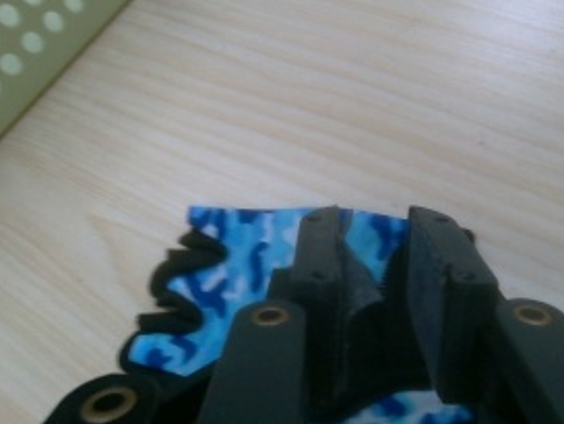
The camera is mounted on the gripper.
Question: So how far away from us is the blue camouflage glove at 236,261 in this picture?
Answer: around 17.3 cm

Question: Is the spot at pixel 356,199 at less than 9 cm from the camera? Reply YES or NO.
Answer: NO

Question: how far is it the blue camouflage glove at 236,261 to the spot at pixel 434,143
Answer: around 9.4 cm

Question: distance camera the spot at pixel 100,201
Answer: around 20.9 cm

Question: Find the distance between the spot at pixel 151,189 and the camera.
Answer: around 20.5 cm

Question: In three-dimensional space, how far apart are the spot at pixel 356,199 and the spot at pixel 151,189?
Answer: around 9.0 cm

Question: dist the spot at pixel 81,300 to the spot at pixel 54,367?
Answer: around 2.6 cm

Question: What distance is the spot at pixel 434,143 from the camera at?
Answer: around 18.1 cm

